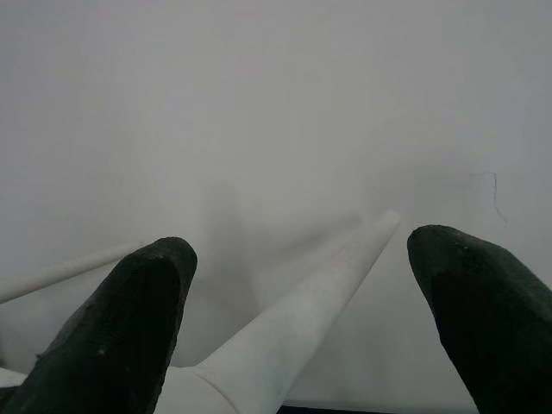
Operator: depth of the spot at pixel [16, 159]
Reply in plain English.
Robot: From the lens, the spot at pixel [16, 159] is about 86.6 cm away.
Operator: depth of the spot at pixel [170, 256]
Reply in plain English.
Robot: From the lens, the spot at pixel [170, 256] is about 8.5 cm away.
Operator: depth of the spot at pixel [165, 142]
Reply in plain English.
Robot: From the lens, the spot at pixel [165, 142] is about 79.2 cm away.
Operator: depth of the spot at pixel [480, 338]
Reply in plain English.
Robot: From the lens, the spot at pixel [480, 338] is about 6.8 cm away.
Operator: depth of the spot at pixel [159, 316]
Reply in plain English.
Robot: From the lens, the spot at pixel [159, 316] is about 7.5 cm away.
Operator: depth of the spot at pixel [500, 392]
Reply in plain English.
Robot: From the lens, the spot at pixel [500, 392] is about 6.3 cm away.
